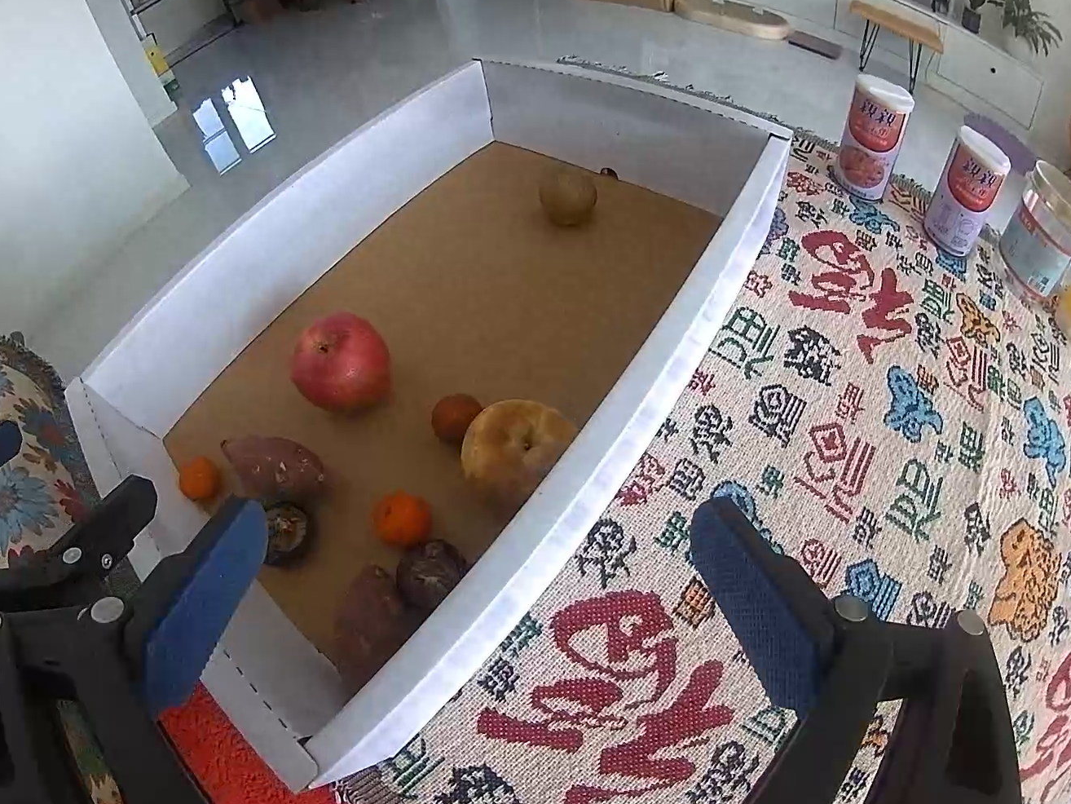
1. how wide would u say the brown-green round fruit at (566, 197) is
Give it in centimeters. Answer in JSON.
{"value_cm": 4.6}
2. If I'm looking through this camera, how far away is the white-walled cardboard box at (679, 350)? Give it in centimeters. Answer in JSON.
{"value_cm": 21.1}
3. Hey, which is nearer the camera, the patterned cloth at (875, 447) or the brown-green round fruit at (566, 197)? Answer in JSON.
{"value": "patterned cloth"}
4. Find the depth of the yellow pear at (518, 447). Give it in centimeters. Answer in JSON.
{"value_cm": 23.5}
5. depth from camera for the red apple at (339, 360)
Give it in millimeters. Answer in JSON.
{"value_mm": 282}
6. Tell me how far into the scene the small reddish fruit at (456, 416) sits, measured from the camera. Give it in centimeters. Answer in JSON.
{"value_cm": 28.1}
